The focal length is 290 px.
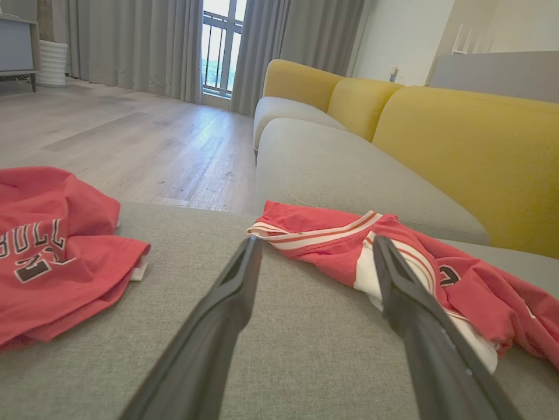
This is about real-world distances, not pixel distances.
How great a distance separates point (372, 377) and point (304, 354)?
49 millimetres

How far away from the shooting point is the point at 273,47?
326.3cm

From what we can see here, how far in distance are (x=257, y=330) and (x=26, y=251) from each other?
0.173 meters

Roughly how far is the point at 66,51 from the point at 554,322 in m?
3.482

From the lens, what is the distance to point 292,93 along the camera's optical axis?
2.639 m

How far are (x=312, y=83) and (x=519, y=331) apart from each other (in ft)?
8.813

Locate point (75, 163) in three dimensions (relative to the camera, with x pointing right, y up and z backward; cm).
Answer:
(-88.5, 20.4, -134.3)

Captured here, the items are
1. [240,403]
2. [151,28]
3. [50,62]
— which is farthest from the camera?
[151,28]

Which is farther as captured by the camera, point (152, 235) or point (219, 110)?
point (219, 110)

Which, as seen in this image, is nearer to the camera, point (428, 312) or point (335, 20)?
point (428, 312)

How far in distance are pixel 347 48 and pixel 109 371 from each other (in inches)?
149.74

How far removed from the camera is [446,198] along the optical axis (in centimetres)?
77.2

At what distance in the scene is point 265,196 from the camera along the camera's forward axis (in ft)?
2.375

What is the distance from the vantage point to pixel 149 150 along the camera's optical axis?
5.547ft

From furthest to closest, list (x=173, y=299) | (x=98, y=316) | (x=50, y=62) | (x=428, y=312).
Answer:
(x=50, y=62), (x=173, y=299), (x=98, y=316), (x=428, y=312)

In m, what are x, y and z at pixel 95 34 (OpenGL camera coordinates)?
(-1.861, 1.782, -3.114)

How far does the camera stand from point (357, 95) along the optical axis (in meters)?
1.910

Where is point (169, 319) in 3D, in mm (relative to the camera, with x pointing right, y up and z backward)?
(-78, -78, -208)

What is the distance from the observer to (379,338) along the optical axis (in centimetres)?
21.6

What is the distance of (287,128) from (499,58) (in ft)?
3.285

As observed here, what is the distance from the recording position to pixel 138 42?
319.5 cm

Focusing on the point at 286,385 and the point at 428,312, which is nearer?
the point at 428,312

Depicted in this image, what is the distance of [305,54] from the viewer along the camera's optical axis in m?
3.299
